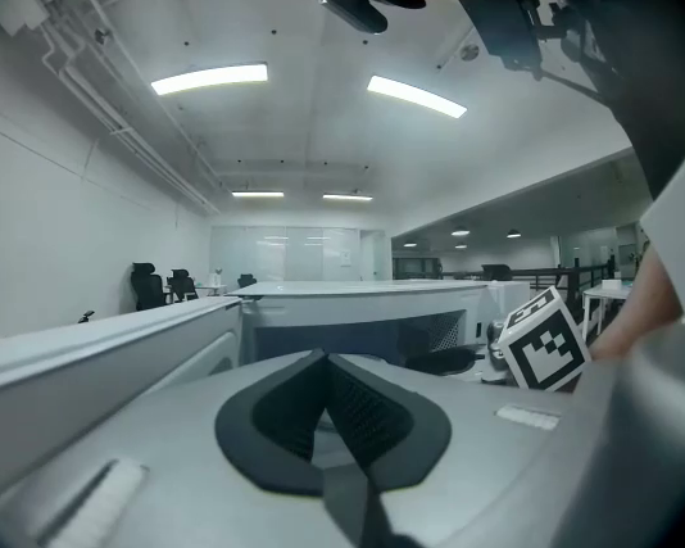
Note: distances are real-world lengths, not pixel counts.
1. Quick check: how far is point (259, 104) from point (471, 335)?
3.92 metres
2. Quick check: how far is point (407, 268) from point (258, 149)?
5.43 metres
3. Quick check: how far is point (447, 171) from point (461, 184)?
0.53 metres
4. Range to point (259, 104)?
2.37 metres
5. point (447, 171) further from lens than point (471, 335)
Yes
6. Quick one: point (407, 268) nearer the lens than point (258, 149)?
No
